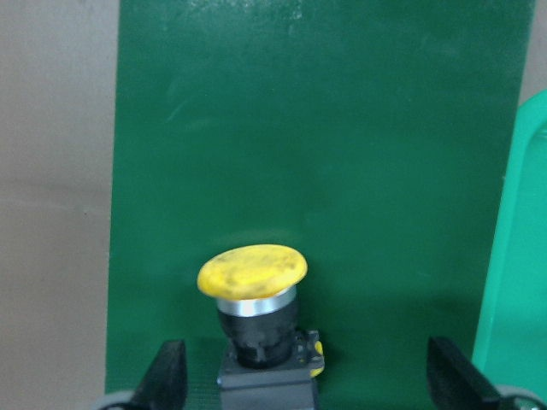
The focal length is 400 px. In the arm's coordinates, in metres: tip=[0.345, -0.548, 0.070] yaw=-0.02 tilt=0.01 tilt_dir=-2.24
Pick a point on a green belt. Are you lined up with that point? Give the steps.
Green belt: pixel (342, 128)
Spot straight below the gripper: (305, 350)
Error right in the image: about 0.014 m
Error up in the image: about 0.088 m
Image right, in the arm's axes = (cos(yaw), sin(yaw)) = (cos(-0.02), sin(-0.02)) = (1.000, -0.020)
Image up, in the arm's axes = (-sin(yaw), cos(yaw)) = (0.020, 1.000)
Move = error right * image right + error up * image up = 0.014 * (1.000, -0.020) + 0.088 * (0.020, 1.000) = (0.016, 0.088) m
Target = tip + move = (0.345, -0.548) + (0.016, 0.088) = (0.361, -0.460) m
Distance to move = sqrt(0.016^2 + 0.088^2) = 0.089 m
Lined up (within 0.02 m)? 0.089 >= 0.02, so no
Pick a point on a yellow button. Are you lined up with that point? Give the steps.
Yellow button: pixel (253, 272)
Spot straight below the gripper: (305, 350)
Error right in the image: about -0.020 m
Error up in the image: about 0.037 m
Image right, in the arm's axes = (cos(yaw), sin(yaw)) = (cos(-0.02), sin(-0.02)) = (1.000, -0.020)
Image up, in the arm's axes = (-sin(yaw), cos(yaw)) = (0.020, 1.000)
Move = error right * image right + error up * image up = -0.020 * (1.000, -0.020) + 0.037 * (0.020, 1.000) = (-0.019, 0.037) m
Target = tip + move = (0.345, -0.548) + (-0.019, 0.037) = (0.326, -0.511) m
Distance to move = sqrt((-0.019)^2 + 0.037^2) = 0.042 m
Lined up (within 0.02 m)? 0.042 >= 0.02, so no
